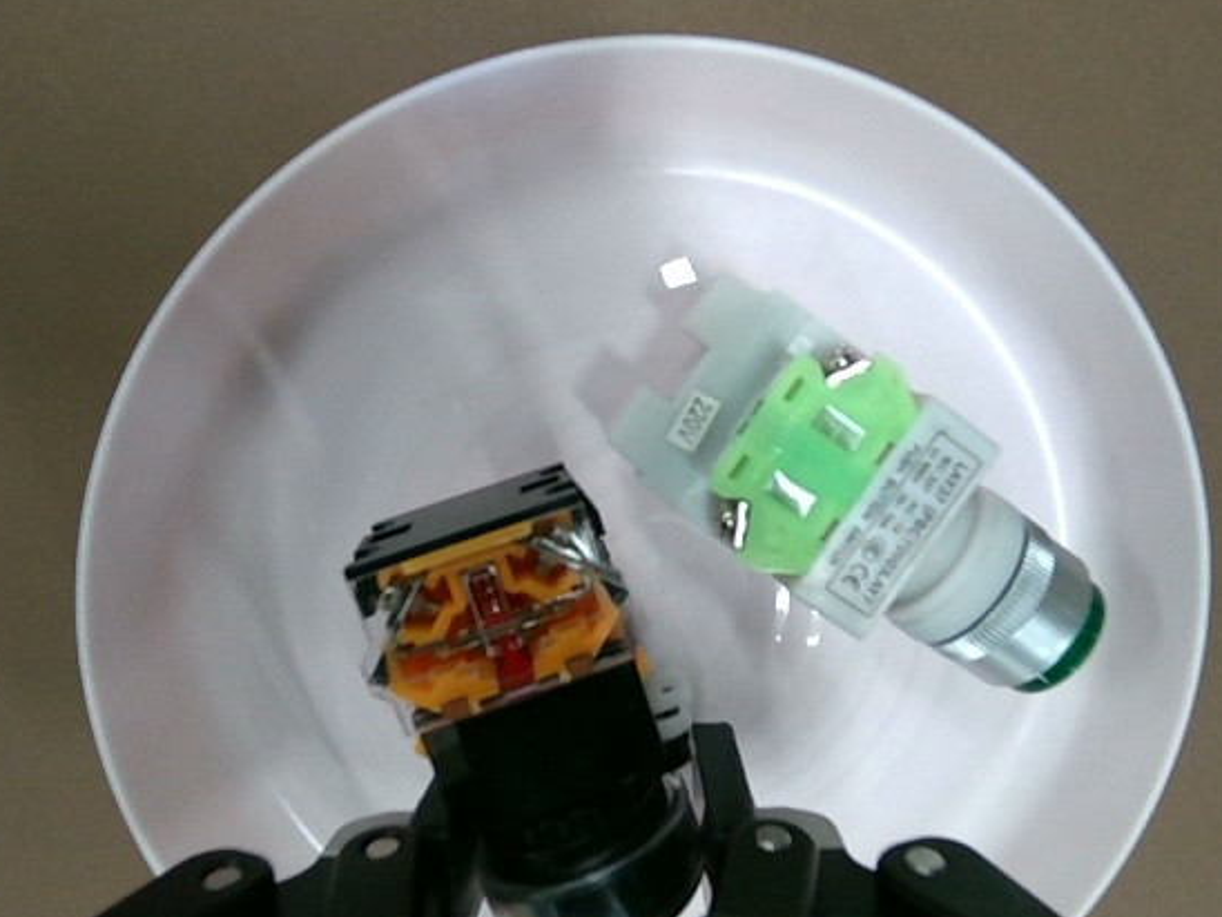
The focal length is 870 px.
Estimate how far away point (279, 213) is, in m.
0.129
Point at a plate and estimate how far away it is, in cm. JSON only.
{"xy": [427, 317], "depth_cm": 14.6}
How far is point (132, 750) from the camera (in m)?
0.139
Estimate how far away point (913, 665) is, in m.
0.162
